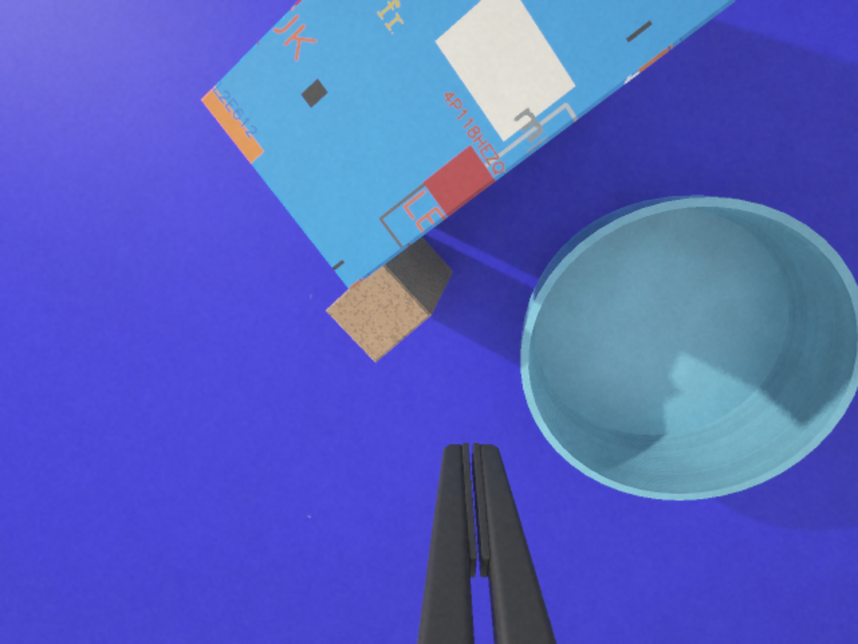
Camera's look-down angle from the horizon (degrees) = 70
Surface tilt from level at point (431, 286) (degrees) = 90
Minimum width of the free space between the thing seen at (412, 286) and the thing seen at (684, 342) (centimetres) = 3.6
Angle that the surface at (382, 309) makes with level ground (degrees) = 0
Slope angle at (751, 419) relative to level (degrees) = 81
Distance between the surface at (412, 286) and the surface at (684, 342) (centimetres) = 14.0
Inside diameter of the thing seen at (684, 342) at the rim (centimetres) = 12.2
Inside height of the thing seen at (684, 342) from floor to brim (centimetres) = 4.2
